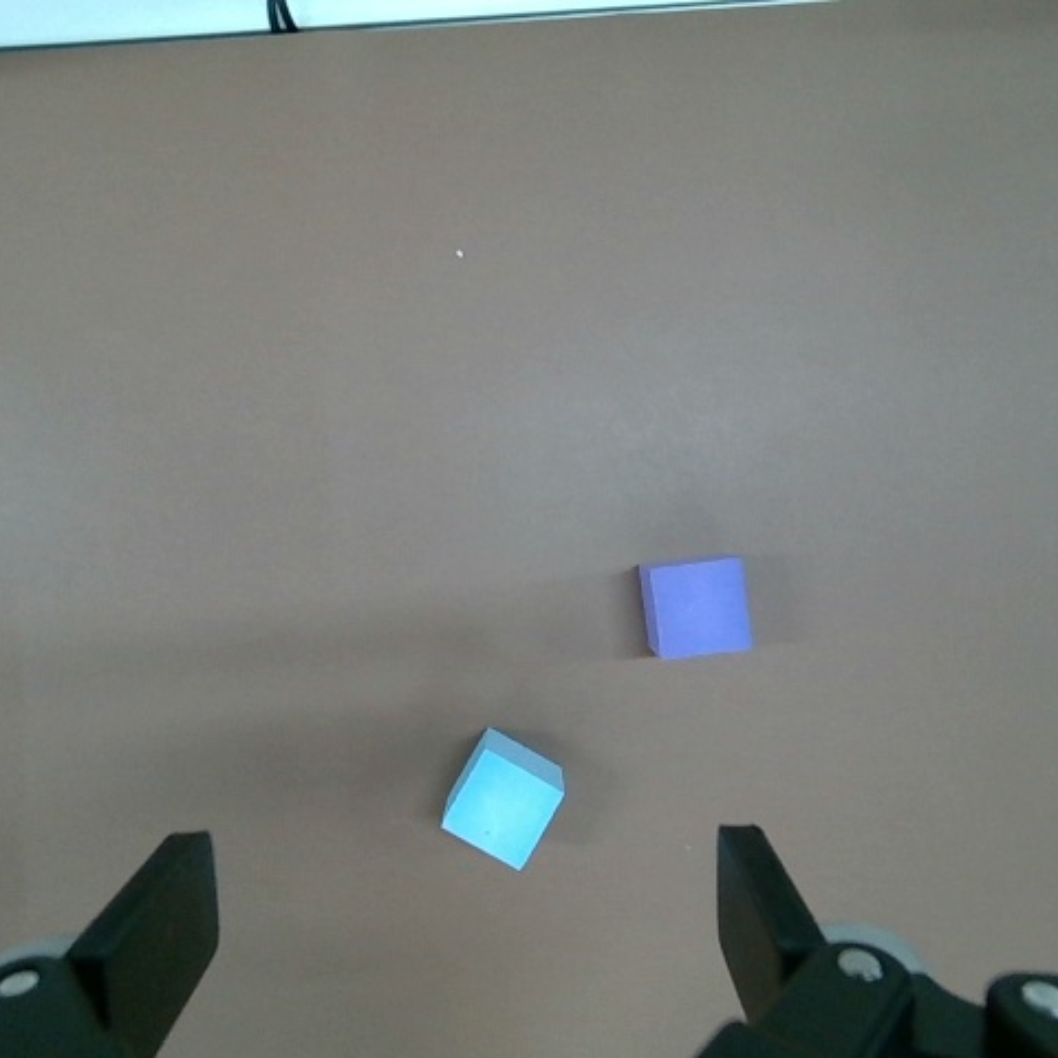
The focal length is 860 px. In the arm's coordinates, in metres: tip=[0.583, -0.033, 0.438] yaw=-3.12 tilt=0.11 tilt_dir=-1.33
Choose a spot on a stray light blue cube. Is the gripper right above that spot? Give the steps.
Stray light blue cube: at (505, 799)
Going straight down, the gripper lands at: (518, 611)
Offset right in the picture ~ -0.007 m
Offset up in the picture ~ -0.115 m
Picture right, in the arm's axes = (cos(yaw), sin(yaw)) = (cos(-3.12), sin(-3.12)) = (-1.000, -0.022)
Picture up, in the arm's axes = (-sin(yaw), cos(yaw)) = (0.022, -1.000)
Move = offset right * picture right + offset up * picture up = -0.007 * (-1.000, -0.022) + (-0.115) * (0.022, -1.000) = (0.004, 0.115) m
New position = tip + move = (0.583, -0.033) + (0.004, 0.115) = (0.587, 0.082) m
Length of the move = sqrt(0.004**2 + 0.115**2) = 0.115 m
Lined up (within 0.02 m)? 0.115 >= 0.02, so no
